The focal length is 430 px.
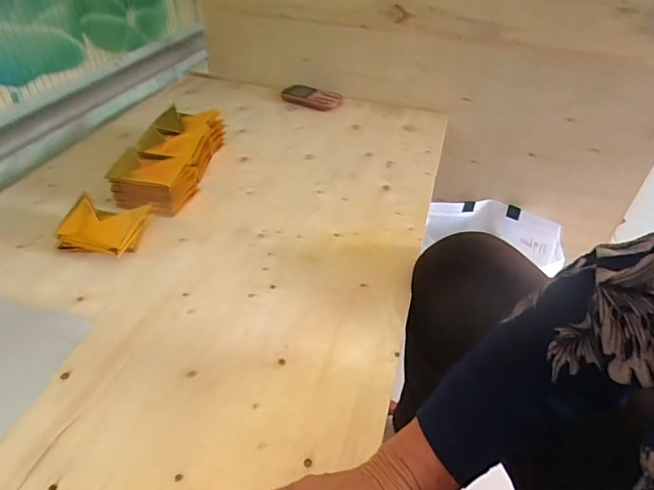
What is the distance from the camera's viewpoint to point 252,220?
627mm

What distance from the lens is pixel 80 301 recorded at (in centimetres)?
50.6

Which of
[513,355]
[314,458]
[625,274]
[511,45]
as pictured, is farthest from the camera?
[511,45]

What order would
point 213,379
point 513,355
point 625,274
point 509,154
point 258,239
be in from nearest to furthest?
1. point 625,274
2. point 513,355
3. point 213,379
4. point 258,239
5. point 509,154

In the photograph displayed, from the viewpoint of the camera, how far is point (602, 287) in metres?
0.288

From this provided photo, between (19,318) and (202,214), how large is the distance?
25.3 centimetres

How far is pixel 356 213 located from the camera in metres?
0.647

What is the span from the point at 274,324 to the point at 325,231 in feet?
0.588

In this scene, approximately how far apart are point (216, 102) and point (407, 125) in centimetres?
42.3

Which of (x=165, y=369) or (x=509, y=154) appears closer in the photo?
(x=165, y=369)

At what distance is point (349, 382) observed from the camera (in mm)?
436

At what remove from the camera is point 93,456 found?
0.373m

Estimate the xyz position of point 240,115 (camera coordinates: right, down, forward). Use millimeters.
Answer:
(-182, -273, 913)

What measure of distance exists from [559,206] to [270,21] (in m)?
0.836

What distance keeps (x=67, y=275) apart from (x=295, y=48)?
719mm

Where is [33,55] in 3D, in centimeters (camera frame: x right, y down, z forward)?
(-44.0, -28.5, 64.9)

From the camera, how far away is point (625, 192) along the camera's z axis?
960mm

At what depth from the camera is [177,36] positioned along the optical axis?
1.015m

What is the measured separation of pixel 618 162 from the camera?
0.928 m

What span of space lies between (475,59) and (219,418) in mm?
889

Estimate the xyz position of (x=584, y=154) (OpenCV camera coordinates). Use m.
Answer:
(0.560, -0.197, 0.940)

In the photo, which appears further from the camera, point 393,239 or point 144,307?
point 393,239

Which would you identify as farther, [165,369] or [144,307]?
[144,307]
